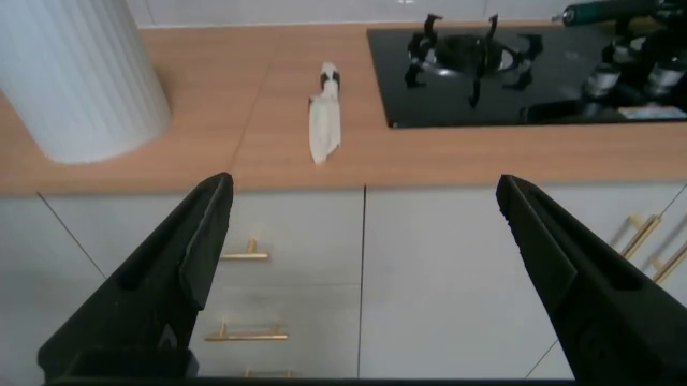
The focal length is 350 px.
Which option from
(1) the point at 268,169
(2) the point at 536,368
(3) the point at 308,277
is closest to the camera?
(1) the point at 268,169

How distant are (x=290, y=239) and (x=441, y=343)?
0.50 m

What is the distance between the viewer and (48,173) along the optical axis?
0.40m

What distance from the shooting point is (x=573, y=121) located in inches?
18.65

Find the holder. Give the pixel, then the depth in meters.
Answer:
[74,74], 0.352 meters

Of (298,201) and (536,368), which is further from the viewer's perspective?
(536,368)

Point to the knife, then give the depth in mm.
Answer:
(325, 127), 446 mm

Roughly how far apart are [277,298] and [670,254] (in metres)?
0.63

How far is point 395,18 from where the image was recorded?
2.771 ft

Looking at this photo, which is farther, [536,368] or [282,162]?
[536,368]

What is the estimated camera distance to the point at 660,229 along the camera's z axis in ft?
1.61

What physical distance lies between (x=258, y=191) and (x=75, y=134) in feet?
0.68

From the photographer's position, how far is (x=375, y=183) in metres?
0.41

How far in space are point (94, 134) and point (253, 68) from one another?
0.30 meters

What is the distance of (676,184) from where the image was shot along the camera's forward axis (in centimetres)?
42.3

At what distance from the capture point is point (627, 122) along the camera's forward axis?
1.549 ft

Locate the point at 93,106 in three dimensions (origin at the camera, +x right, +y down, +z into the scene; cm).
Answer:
(-26.7, -9.4, 37.7)

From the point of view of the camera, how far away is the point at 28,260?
0.51 meters

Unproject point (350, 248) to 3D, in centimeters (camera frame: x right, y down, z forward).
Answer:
(1.4, 8.0, 51.4)
